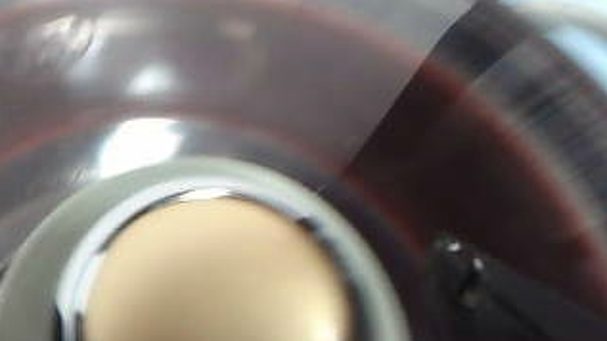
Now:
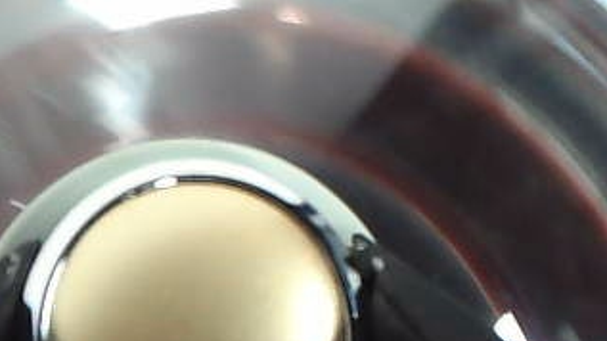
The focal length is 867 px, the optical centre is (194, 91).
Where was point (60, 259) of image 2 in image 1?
moved
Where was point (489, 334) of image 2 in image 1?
on the gripper
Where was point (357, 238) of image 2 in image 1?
moved
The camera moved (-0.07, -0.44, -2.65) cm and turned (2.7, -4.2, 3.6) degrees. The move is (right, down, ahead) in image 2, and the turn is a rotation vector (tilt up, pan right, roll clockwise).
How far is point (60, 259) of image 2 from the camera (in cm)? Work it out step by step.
Match in image 1: it moved, so can't triangulate
Estimated depth ≈ 10.8 cm
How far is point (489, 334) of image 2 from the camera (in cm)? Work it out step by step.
Match in image 1: it moves with the camera, so can't triangulate
Estimated depth ≈ 9.8 cm
